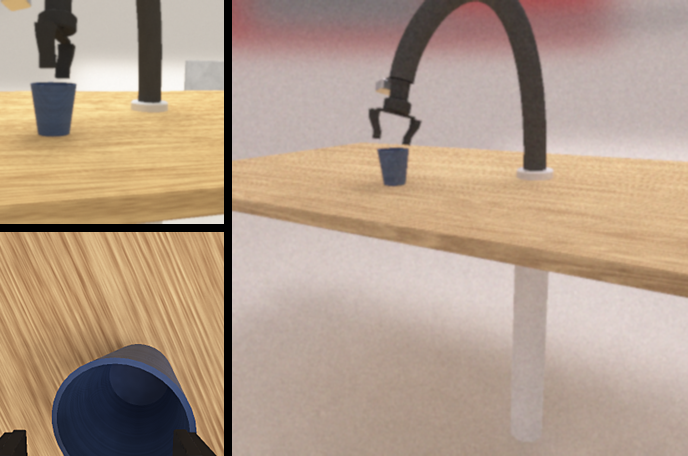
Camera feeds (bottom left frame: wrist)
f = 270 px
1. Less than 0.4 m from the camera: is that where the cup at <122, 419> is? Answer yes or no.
Yes
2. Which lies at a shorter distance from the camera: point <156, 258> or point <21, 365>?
point <156, 258>
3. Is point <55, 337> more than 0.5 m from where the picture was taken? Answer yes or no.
No
